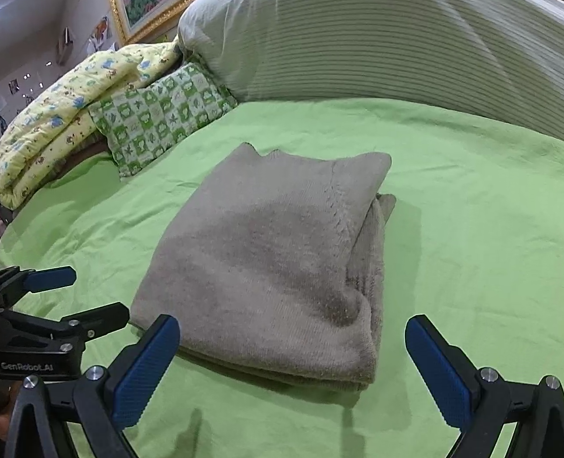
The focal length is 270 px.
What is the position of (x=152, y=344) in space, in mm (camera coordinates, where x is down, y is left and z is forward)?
(42, 48, 84)

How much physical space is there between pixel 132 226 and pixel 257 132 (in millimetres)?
283

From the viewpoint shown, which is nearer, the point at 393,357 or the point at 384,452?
the point at 384,452

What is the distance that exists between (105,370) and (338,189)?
209 mm

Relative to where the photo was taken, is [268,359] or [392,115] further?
[392,115]

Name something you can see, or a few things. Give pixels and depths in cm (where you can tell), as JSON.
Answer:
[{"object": "large striped grey cushion", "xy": [404, 30], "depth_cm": 31.7}, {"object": "yellow printed quilt", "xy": [59, 121]}]

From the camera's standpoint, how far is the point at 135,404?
0.063 meters

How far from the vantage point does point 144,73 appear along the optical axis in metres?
0.555

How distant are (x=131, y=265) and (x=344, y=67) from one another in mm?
483

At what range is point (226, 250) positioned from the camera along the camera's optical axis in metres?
0.219

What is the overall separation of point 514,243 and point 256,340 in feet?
0.885

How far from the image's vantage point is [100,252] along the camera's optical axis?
0.340 meters

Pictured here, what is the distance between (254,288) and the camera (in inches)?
7.75

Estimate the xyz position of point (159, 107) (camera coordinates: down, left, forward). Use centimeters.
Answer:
(-29.8, 30.1, 56.0)

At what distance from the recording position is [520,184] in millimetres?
247

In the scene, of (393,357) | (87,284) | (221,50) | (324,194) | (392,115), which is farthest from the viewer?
(221,50)

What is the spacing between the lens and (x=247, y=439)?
0.493 ft

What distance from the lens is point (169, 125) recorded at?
0.575 metres
